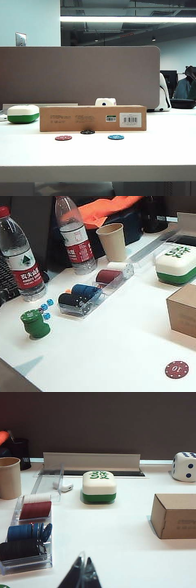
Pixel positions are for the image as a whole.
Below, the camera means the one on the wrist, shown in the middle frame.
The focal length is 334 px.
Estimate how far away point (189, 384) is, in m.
0.51
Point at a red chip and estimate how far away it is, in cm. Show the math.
Pixel: (177, 368)
Edge pixels: (165, 370), (188, 370)
Size in pixels = 188 - 165 = 23 px
Physical size ≈ 3.8 cm
Distance from the camera = focal length · physical size / size in pixels = 334 · 3.8 / 23 = 55.2 cm
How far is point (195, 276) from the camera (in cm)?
78.2
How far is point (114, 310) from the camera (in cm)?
72.9
